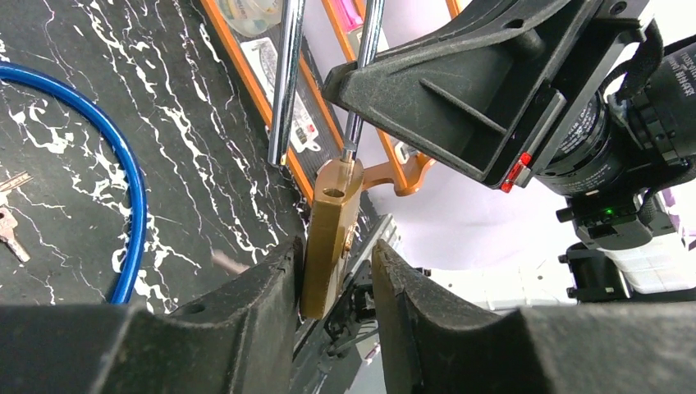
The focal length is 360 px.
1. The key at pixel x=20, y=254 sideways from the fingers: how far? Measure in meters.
left: 0.230 m
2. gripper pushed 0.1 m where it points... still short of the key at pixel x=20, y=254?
no
